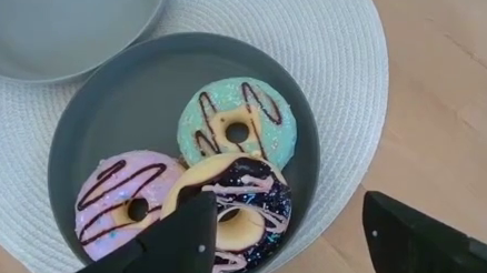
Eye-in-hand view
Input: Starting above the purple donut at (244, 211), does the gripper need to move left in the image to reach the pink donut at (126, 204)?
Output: yes
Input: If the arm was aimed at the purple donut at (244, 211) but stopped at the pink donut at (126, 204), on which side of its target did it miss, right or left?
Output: left
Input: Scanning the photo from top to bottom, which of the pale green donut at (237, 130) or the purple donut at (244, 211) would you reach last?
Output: the purple donut
